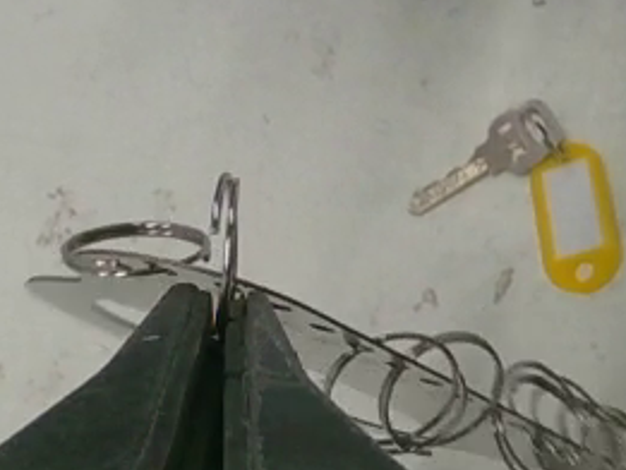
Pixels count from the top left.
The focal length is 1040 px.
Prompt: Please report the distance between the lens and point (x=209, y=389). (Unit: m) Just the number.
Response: 0.119

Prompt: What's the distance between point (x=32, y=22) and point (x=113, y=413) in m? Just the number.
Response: 0.435

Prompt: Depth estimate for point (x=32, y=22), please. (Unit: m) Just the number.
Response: 0.496

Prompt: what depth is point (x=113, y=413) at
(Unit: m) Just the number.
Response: 0.095

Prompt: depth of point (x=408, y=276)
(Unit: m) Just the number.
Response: 0.328

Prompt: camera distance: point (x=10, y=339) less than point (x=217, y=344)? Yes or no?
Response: no

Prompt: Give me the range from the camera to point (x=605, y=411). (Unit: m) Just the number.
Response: 0.279

